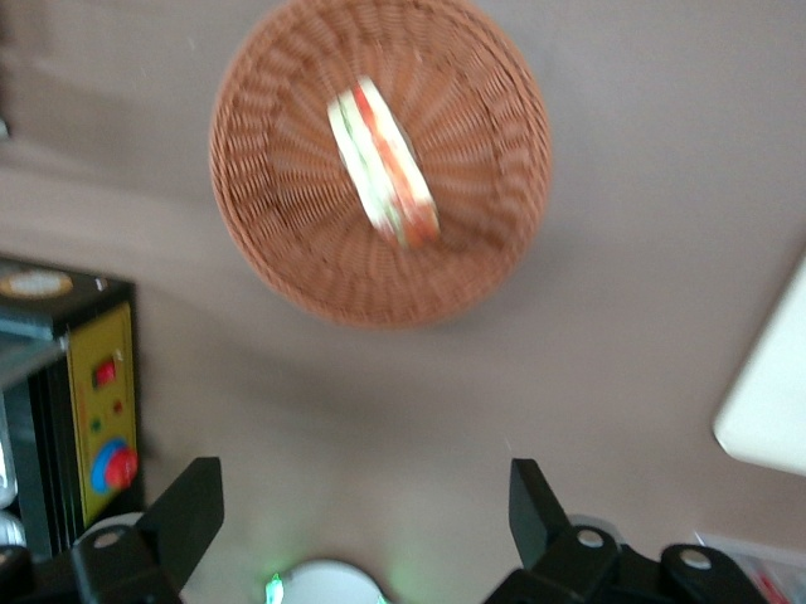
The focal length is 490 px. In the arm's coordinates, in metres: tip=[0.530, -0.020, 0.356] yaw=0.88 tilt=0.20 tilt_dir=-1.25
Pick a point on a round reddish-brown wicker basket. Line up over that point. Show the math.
Round reddish-brown wicker basket: at (460, 91)
Spot straight below the gripper: (428, 248)
Error right in the picture ≈ 0.028 m
Error up in the picture ≈ 0.142 m
Picture right, in the arm's axes = (cos(yaw), sin(yaw)) = (cos(0.88), sin(0.88)) = (0.637, 0.771)
Picture up, in the arm's axes = (-sin(yaw), cos(yaw)) = (-0.771, 0.637)
Move = error right · picture right + error up · picture up = 0.028 · (0.637, 0.771) + 0.142 · (-0.771, 0.637) = (-0.092, 0.112) m
New position = tip + move = (0.530, -0.020) + (-0.092, 0.112) = (0.438, 0.092) m
Length of the move = √((-0.092)² + 0.112²) = 0.145 m
Lined up already (within 0.02 m)? 0.145 ≥ 0.02, so no
